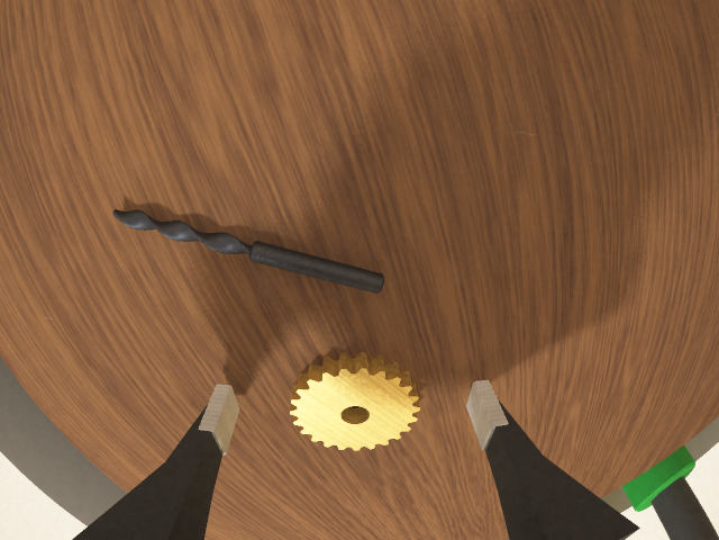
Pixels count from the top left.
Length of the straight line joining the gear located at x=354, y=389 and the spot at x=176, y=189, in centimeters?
7.8 centimeters
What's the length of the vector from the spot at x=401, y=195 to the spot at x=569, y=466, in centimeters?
19.6 centimeters
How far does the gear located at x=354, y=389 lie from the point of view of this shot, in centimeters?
9.9 centimeters
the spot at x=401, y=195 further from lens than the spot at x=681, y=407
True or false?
false
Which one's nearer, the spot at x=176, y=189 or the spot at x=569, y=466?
the spot at x=176, y=189
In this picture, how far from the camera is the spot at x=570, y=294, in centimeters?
9.6 centimeters
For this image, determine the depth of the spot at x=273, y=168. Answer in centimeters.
7.7 centimeters
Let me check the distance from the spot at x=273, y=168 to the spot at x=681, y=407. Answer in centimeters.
29.4 centimeters
